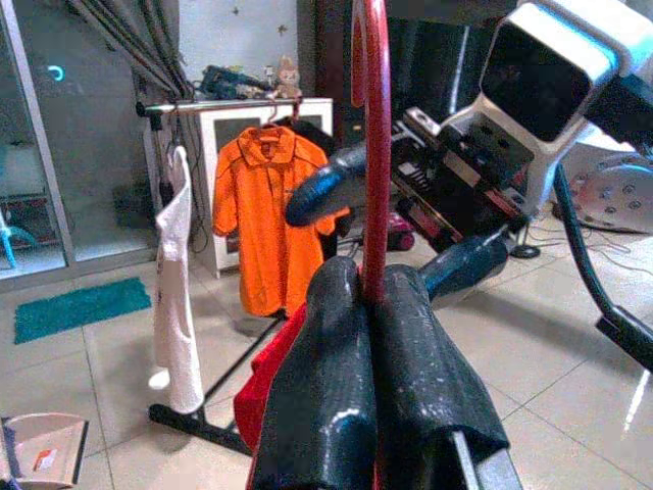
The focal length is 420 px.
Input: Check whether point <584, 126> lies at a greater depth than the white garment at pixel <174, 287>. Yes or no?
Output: no
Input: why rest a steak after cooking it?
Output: So it keeps more of its juices
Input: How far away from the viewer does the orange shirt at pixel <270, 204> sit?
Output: about 1353 millimeters
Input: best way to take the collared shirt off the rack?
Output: Grip its hanger near the hook and lift it up clear of the rail before moving it away.
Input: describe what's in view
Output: A black-fingered robot gripper holds a red hanger in a tiled room, with a clothes rack, a white cabinet and a glass door behind it.
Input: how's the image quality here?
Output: Grainy, but clear enough to make things out
